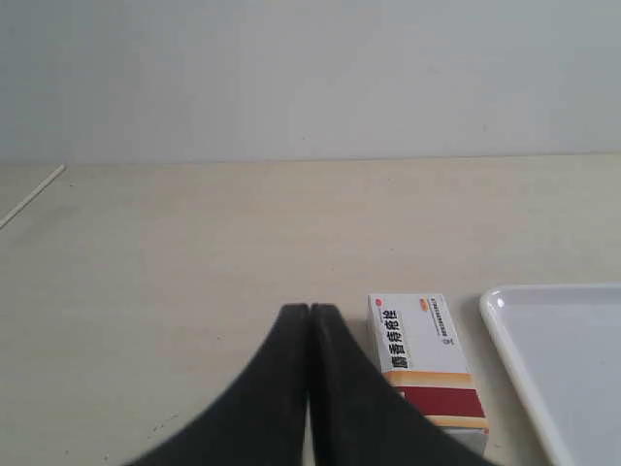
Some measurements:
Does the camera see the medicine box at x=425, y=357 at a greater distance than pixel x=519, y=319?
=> No
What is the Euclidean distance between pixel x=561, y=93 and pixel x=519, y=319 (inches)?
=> 14.2 inches
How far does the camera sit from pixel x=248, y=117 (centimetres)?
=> 65.1 centimetres
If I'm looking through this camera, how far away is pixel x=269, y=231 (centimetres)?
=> 52.5 centimetres
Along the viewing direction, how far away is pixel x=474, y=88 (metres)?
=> 0.618 metres
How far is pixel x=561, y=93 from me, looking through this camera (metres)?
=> 0.618 metres
